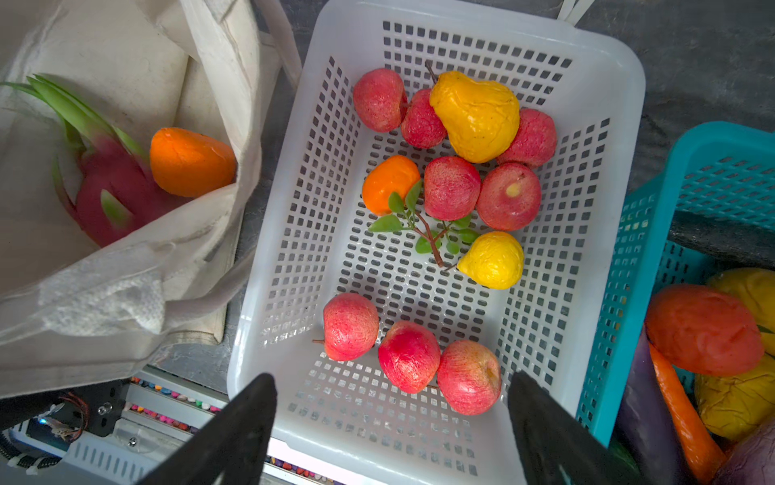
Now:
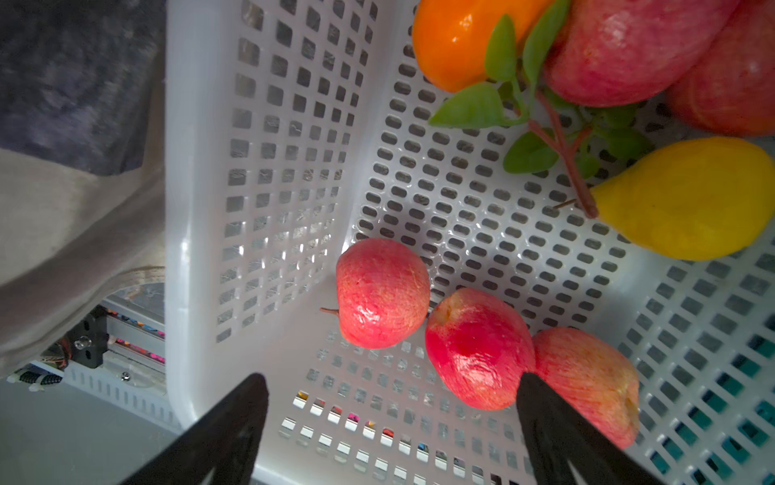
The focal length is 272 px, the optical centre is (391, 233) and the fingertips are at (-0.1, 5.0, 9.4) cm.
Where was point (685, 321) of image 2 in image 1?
[523, 329]
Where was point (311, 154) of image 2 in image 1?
[312, 247]
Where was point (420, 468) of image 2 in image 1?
[374, 428]
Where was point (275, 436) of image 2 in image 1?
[285, 411]
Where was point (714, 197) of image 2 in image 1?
[492, 256]
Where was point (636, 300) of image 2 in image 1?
[498, 321]
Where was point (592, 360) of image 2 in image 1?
[467, 349]
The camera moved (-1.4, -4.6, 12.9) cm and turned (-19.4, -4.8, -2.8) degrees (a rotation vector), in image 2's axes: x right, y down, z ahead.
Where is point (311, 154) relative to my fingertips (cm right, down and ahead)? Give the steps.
Same point in image 1: (312, 247)
Lens distortion: small
With the camera's turn undone = (312, 247) rotated by (19.4, 4.8, 2.8) degrees = (335, 150)
Disparity in x = 335 - 311 = 24 px
Pixels from centre = 335 - 391 = -56 px
Depth = (focal length * move right - pixels from centre * move ahead) / disparity = (272 * (-1.4) - (-56) * 12.9) / 24 = (-380.8 - (-722.4)) / 24 = 341.6 / 24 = 14.2 cm
Right of the camera ~ -4.2 cm
Down from the camera ~ -3.9 cm
Offset = (right, down, depth) - fingertips = (-4.2, -3.9, 14.2) - (-0.1, 5.0, 9.4) = (-4.1, -8.9, 4.8) cm
Between the fingers? no
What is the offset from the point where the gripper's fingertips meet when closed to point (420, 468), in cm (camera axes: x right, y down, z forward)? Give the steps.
Same point in image 1: (374, 428)
Lens distortion: small
With the camera's turn undone = (374, 428) rotated by (19.4, 4.8, 2.8) degrees = (392, 312)
Disparity in y = 312 - 468 = -156 px
Pixels from centre = 312 - 233 = 79 px
Depth = (focal length * move down - pixels from centre * move ahead) / disparity = (272 * (-4.6) - 79 * 12.9) / (-156) = (-1251.2 - 1019.1) / (-156) = -2270.3 / (-156) = 14.6 cm
Right of the camera ~ 1.6 cm
Down from the camera ~ 11.8 cm
Offset = (right, down, depth) - fingertips = (1.6, 11.8, 14.6) - (-0.1, 5.0, 9.4) = (1.7, 6.8, 5.2) cm
Between the fingers? no
